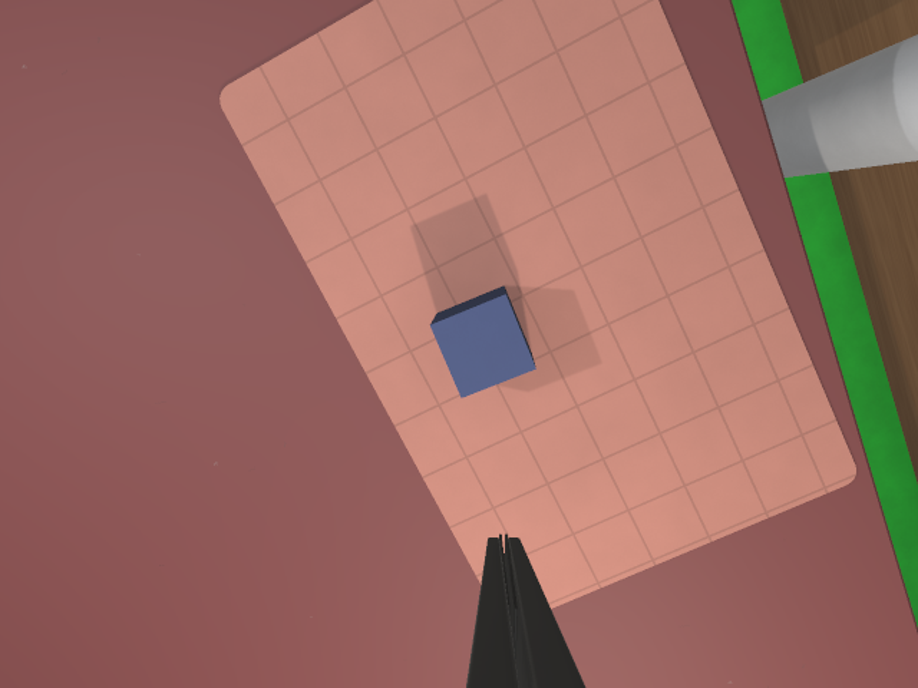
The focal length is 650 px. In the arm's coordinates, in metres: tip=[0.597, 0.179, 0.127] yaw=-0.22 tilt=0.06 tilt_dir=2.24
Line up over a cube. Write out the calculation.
Cube: pixel (482, 341)
Spot straight below the gripper: (497, 372)
Error right in the image ≈ -0.008 m
Error up in the image ≈ 0.016 m
Image right, in the arm's axes = (cos(yaw), sin(yaw)) = (cos(-0.22), sin(-0.22)) = (0.976, -0.218)
Image up, in the arm's axes = (-sin(yaw), cos(yaw)) = (0.218, 0.976)
Move = error right · image right + error up · image up = -0.008 · (0.976, -0.218) + 0.016 · (0.218, 0.976) = (-0.004, 0.017) m
Target = tip + move = (0.597, 0.179) + (-0.004, 0.017) = (0.593, 0.196) m
Length of the move = √((-0.004)² + 0.017²) = 0.017 m
Lined up already (within 0.02 m)? 0.017 < 0.02, so yes
